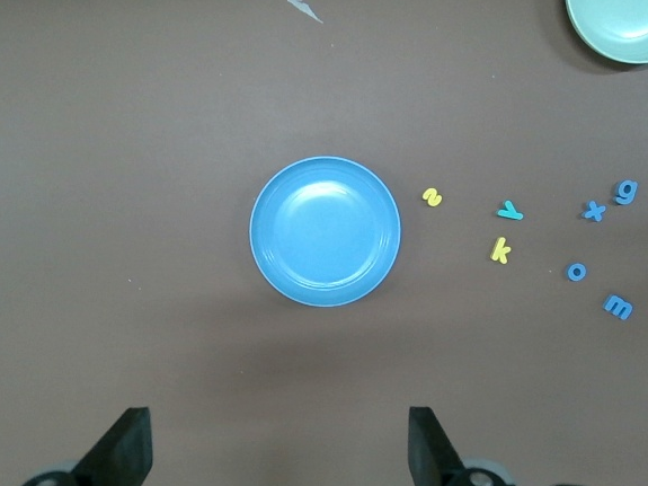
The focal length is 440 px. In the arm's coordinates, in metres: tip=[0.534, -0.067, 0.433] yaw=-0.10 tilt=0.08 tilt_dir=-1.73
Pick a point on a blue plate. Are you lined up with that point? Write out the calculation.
Blue plate: pixel (325, 231)
Where the gripper would land: (302, 246)
Gap right in the picture ≈ 0.031 m
Gap up in the picture ≈ 0.018 m
Picture right, in the arm's axes = (cos(yaw), sin(yaw)) = (cos(-0.10), sin(-0.10)) = (0.995, -0.100)
Picture up, in the arm's axes = (-sin(yaw), cos(yaw)) = (0.100, 0.995)
Move = gap right × picture right + gap up × picture up = 0.031 × (0.995, -0.100) + 0.018 × (0.100, 0.995) = (0.033, 0.015) m
Target = tip + move = (0.534, -0.067) + (0.033, 0.015) = (0.567, -0.052) m
Length of the move = √(0.033² + 0.015²) = 0.036 m
Lined up (within 0.02 m)? 0.036 ≥ 0.02, so no
